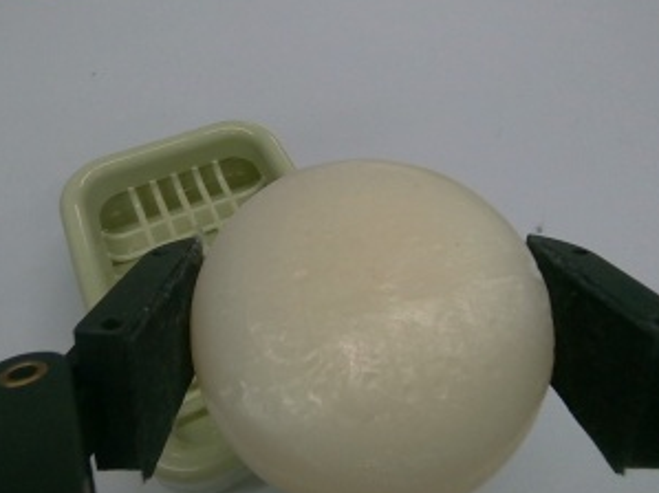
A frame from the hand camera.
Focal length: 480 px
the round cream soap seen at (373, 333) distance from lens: 7.3 centimetres.
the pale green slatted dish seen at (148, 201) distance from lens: 19.1 centimetres.
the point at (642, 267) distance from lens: 21.2 centimetres.
